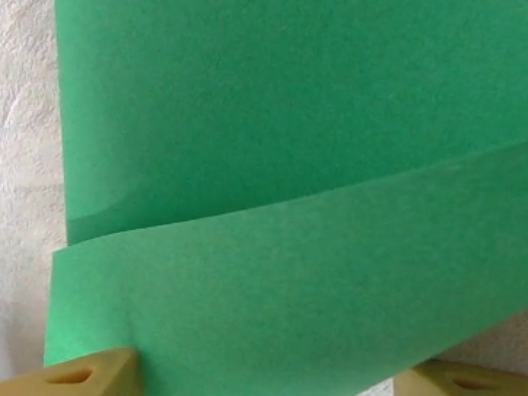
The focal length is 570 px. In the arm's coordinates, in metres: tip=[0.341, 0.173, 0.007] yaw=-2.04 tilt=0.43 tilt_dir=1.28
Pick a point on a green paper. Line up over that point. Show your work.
Green paper: pixel (344, 152)
Spot straight below the gripper: (278, 373)
Error right in the picture ≈ 0.008 m
Error up in the picture ≈ 0.043 m
Picture right, in the arm's axes = (cos(yaw), sin(yaw)) = (cos(-2.04), sin(-2.04)) = (-0.452, -0.892)
Picture up, in the arm's axes = (-sin(yaw), cos(yaw)) = (0.892, -0.452)
Move = error right × picture right + error up × picture up = 0.008 × (-0.452, -0.892) + 0.043 × (0.892, -0.452) = (0.035, -0.027) m
Goal = tip + move = (0.341, 0.173) + (0.035, -0.027) = (0.376, 0.146) m
Length of the move = √(0.035² + (-0.027)²) = 0.044 m
Lined up before the move (within 0.02 m)? 0.044 ≥ 0.02, so no
